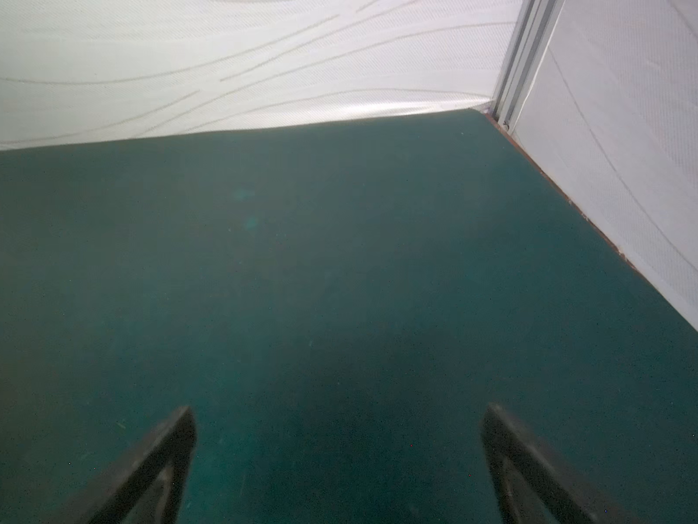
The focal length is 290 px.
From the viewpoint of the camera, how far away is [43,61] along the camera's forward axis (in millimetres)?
309

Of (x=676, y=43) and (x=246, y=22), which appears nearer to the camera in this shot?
(x=676, y=43)

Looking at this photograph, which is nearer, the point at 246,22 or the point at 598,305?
the point at 598,305

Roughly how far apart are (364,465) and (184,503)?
11.1 centimetres

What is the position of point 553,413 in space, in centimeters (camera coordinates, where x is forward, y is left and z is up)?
(17.9, -11.9, -8.2)

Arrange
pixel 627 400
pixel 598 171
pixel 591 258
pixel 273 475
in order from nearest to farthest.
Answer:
1. pixel 273 475
2. pixel 627 400
3. pixel 591 258
4. pixel 598 171

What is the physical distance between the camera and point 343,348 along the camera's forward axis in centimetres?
20.0

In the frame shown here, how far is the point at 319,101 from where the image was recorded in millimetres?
394

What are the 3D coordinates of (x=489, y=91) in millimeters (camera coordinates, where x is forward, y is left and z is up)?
(427, -202, 230)

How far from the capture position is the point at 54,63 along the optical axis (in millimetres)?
311

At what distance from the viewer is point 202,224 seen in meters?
0.271

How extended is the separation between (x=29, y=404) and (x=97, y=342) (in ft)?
0.142

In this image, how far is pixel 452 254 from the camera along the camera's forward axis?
254 millimetres

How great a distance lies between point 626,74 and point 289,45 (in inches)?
13.34

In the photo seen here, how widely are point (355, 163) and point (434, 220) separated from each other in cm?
11.7

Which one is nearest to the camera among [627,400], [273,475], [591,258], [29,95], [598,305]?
[273,475]

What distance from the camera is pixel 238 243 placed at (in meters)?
0.257

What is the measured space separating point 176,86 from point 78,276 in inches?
9.69

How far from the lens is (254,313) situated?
0.701 feet

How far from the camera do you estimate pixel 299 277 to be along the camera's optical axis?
235mm

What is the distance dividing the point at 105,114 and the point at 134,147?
60mm

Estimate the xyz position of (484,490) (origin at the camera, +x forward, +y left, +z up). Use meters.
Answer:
(0.156, -0.068, -0.109)

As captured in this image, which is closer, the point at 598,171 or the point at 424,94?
the point at 598,171
